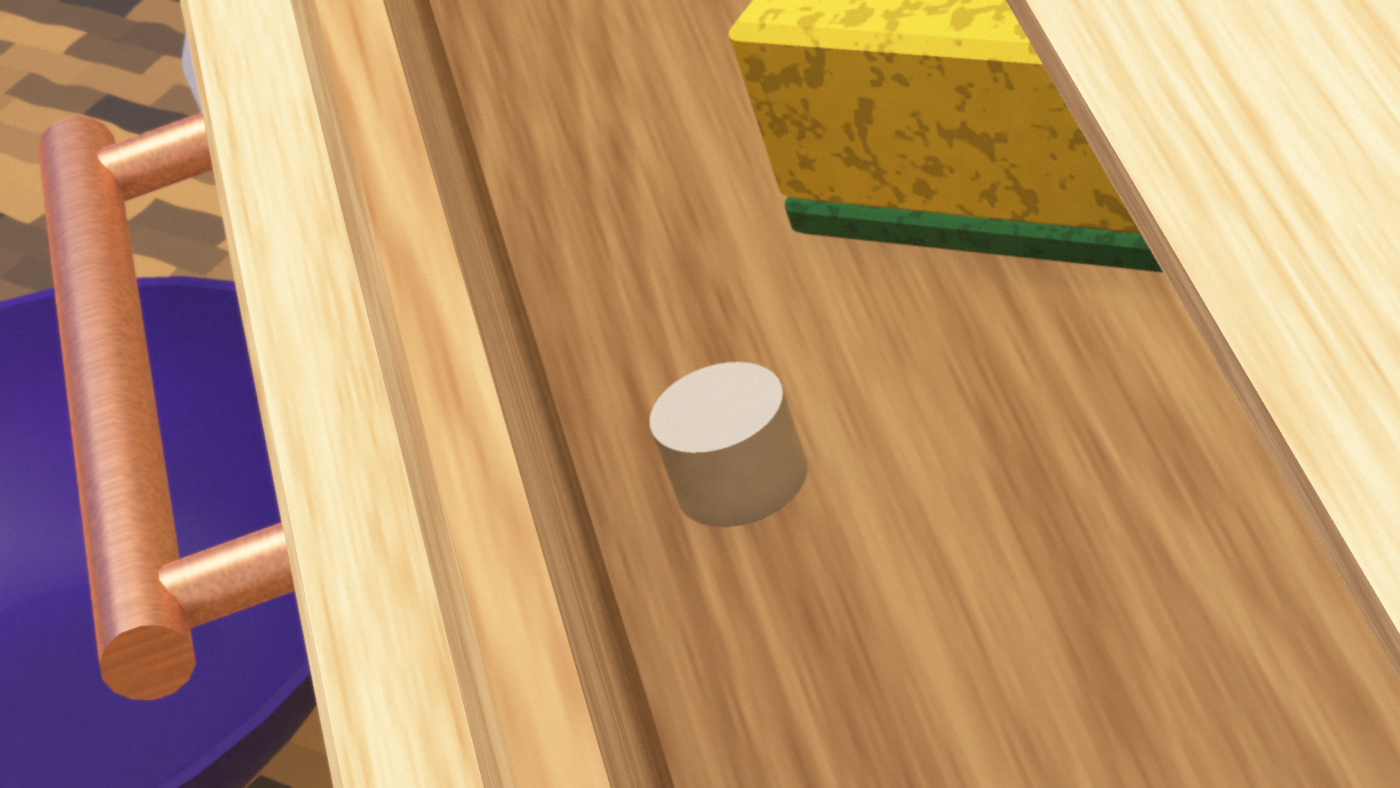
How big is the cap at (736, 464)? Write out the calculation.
Real span ≈ 2.3 cm
Edges: (702, 368), (756, 520)
Apparent span = √((756 - 702)² + (520 - 368)²) = 161 px
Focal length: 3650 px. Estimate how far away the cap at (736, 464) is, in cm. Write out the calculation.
Distance from the camera = focal length × real span / apparent span = 3650 × 2.3 / 161 = 52.1 cm
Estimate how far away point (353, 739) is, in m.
0.301
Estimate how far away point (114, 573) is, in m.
0.423
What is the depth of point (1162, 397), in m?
0.500
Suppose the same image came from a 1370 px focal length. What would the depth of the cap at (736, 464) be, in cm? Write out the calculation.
Distance from the camera = focal length × real span / apparent span = 1370 × 2.3 / 161 = 19.6 cm
